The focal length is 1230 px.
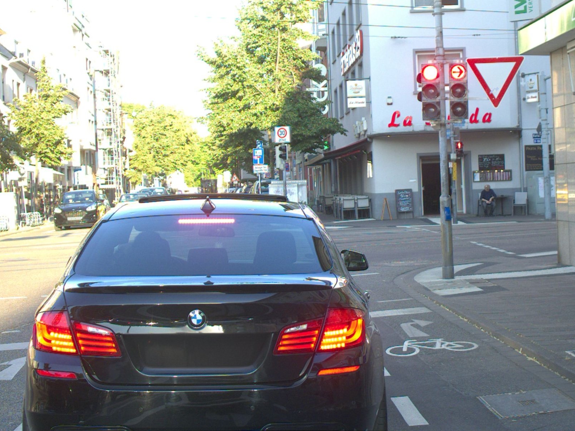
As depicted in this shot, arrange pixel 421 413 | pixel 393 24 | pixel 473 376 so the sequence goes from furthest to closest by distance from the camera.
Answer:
pixel 393 24, pixel 473 376, pixel 421 413

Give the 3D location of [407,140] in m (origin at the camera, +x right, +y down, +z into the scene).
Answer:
(4.56, -2.81, 46.79)

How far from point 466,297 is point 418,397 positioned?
6830 millimetres

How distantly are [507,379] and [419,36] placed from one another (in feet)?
126

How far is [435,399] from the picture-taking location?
343 inches

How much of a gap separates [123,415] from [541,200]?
1683 inches

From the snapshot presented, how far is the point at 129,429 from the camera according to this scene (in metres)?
5.46

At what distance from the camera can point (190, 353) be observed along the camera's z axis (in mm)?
5691

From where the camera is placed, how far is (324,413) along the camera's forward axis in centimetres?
559

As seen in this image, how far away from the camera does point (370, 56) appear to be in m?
49.8

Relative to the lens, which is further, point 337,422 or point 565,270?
point 565,270

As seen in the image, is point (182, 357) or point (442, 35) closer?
point (182, 357)

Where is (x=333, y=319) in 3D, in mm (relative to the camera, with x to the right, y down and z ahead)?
(212, 475, 5650)

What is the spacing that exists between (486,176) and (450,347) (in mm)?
36426

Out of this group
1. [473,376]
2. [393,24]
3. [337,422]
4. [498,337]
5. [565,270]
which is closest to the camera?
[337,422]

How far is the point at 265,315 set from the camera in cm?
559

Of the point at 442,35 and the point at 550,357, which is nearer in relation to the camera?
the point at 550,357

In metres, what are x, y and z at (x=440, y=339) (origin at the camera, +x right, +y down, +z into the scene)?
(1.44, 1.17, 11.64)

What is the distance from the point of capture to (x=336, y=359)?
5.65 meters

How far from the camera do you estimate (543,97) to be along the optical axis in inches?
1837

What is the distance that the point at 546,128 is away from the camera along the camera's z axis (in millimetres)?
47351

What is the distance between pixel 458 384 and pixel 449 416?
1.05 meters

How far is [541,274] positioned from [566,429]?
35.3ft
